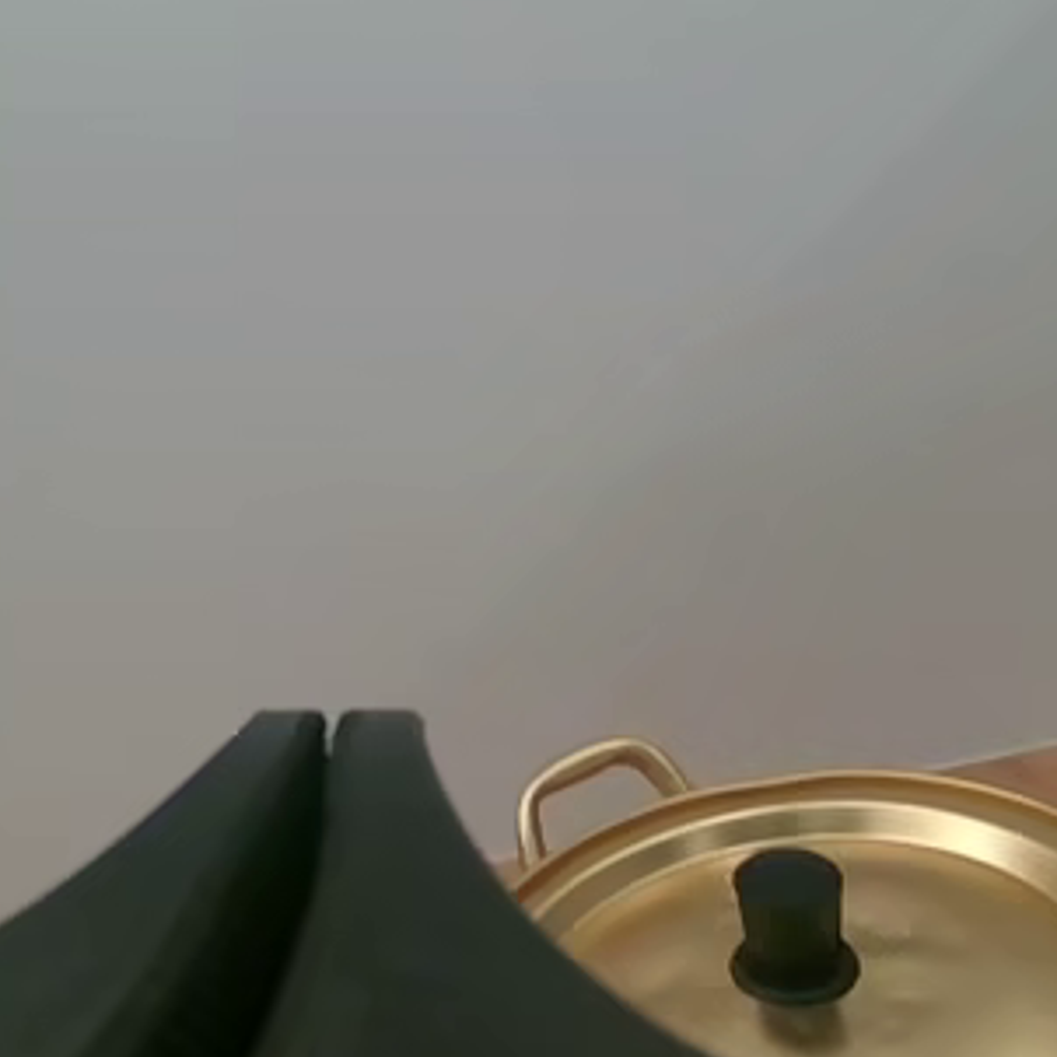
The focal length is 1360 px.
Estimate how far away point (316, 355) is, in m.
0.458
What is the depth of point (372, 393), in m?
0.463
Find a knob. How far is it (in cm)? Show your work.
Pixel: (785, 922)
Edge pixels: (794, 848), (794, 1006)
Span in pixels = 1006 - 848 = 158 px
Physical span: about 3.2 cm
Depth = focal length * physical span / span in pixels = 1360 * 3.2 / 158 = 27.5 cm
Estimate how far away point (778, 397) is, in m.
0.471
